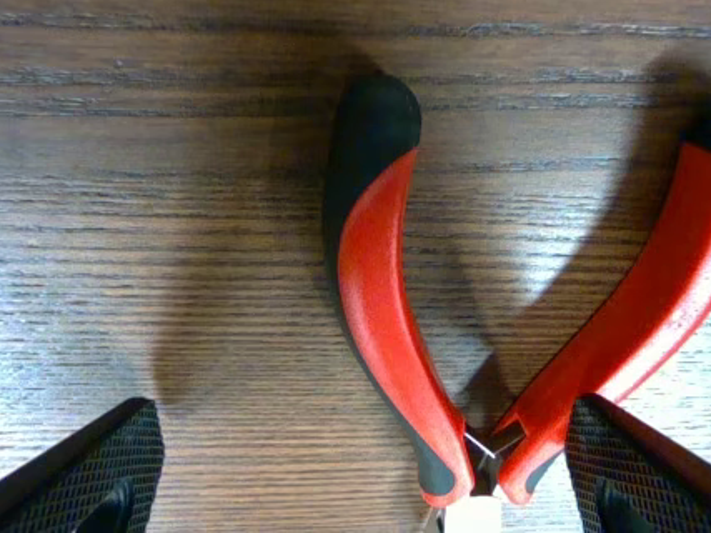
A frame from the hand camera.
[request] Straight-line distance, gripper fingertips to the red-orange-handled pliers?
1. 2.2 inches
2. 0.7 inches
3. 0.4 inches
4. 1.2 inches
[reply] 1. 2.2 inches
